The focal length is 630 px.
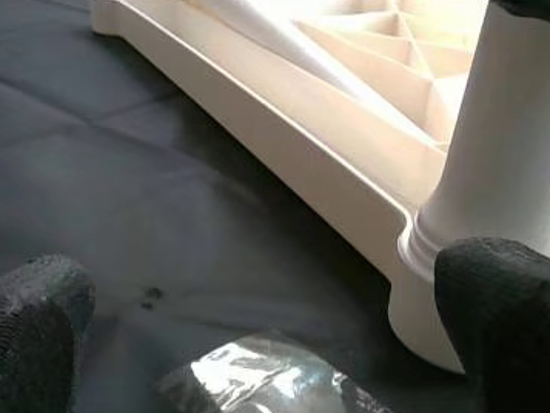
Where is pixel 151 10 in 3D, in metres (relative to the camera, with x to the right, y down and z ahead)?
(-0.108, -0.171, 0.544)

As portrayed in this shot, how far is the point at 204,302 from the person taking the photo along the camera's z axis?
250 mm

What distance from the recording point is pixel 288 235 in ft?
0.98

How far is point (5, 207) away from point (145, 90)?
0.18m

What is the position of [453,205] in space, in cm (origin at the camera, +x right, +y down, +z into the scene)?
(5.3, 0.0, 19.4)

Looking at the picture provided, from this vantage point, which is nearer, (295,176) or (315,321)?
(315,321)

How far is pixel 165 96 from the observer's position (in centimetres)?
44.0

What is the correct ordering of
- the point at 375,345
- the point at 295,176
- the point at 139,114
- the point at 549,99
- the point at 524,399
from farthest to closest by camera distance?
the point at 139,114, the point at 295,176, the point at 375,345, the point at 549,99, the point at 524,399

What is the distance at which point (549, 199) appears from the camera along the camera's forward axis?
0.597 ft

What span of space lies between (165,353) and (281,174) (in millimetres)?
137

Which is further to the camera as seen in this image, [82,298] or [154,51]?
[154,51]

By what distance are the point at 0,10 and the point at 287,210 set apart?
50.7 cm

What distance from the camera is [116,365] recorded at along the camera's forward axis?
0.21 meters

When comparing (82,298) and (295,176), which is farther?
(295,176)

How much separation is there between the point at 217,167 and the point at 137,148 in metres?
0.05

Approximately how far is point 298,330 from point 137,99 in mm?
250

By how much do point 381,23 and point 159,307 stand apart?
356 mm

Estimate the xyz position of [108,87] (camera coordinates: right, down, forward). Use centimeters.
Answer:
(-12.1, -8.7, 45.1)

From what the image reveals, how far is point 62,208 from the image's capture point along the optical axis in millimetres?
304

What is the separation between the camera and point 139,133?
1.265ft

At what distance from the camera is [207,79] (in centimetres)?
39.6

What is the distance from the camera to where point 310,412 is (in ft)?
0.67

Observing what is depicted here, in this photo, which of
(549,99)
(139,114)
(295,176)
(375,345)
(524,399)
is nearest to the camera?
(524,399)
